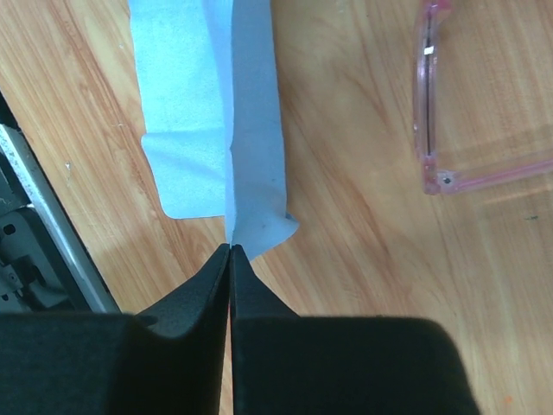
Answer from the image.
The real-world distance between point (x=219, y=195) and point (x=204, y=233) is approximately 2.5 centimetres.
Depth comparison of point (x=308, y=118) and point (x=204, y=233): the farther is point (x=204, y=233).
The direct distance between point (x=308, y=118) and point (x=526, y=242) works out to 10.9 centimetres.
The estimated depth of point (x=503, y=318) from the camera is 18.3 centimetres.
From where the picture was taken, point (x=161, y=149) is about 19.1 centimetres away.
